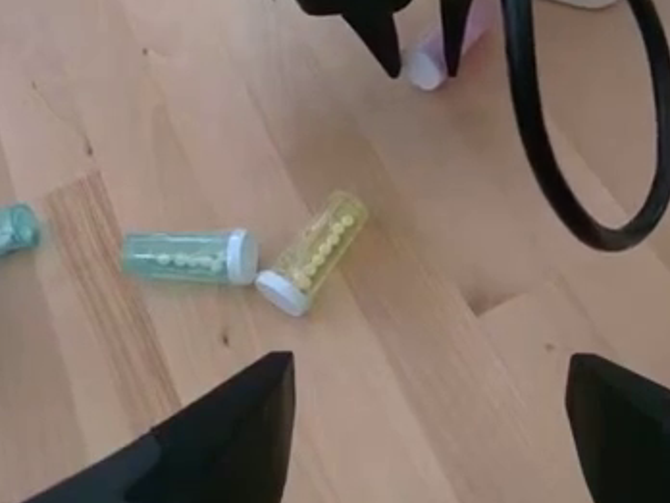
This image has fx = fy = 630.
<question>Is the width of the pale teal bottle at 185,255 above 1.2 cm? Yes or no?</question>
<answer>Yes.</answer>
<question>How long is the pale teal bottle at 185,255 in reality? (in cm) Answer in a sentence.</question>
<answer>Taking its longest dimension, the pale teal bottle at 185,255 measures about 6.6 cm.</answer>
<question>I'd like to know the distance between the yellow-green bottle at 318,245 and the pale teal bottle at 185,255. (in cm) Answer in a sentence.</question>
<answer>A straight line from the yellow-green bottle at 318,245 to the pale teal bottle at 185,255 would be 6.4 cm long.</answer>
